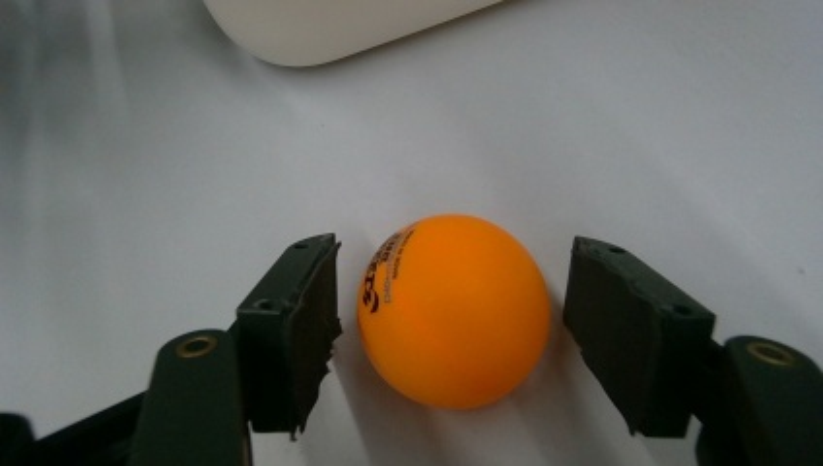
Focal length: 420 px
Q1. The ball at (455, 309) less wide than 2 cm? Write 1 for yes and 0 for no.
A1. 0

Q2. Could you estimate how far the ball at (455, 309) is from the camera, in centimetres? Answer in a sentence.
A2. The camera is 7.4 cm from the ball at (455, 309).

